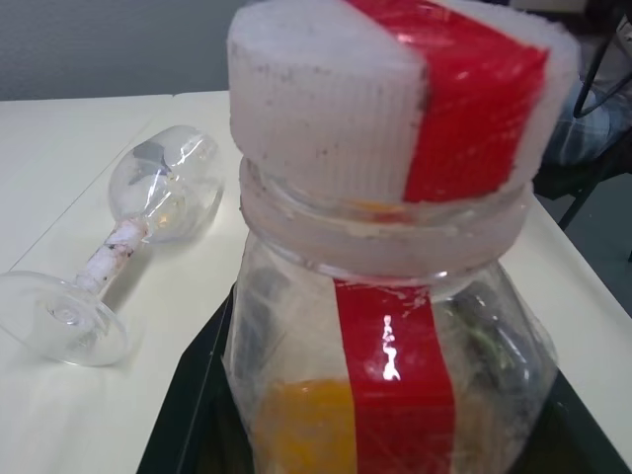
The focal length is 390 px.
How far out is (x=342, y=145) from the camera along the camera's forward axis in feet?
0.256

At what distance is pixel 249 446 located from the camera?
66 millimetres

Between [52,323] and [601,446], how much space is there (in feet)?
0.860

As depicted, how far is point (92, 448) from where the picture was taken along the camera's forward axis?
18.7 cm

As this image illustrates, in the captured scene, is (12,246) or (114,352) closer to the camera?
(114,352)

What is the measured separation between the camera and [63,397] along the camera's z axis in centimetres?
20.8

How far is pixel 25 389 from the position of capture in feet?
0.701

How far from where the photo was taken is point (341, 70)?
7.2 cm

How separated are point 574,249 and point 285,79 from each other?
278mm

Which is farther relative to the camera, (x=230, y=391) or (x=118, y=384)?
(x=118, y=384)

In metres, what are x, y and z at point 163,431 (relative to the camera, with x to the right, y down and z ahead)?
(-0.023, 0.028, 0.057)

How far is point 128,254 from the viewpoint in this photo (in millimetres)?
254

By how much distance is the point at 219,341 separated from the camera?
70mm

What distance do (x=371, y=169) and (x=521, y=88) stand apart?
29mm

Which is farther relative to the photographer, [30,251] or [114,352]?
[30,251]

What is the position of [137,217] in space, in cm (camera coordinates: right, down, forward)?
(-13.0, -1.5, 27.9)

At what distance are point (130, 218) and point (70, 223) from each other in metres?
0.103

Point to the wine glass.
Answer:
(127, 253)
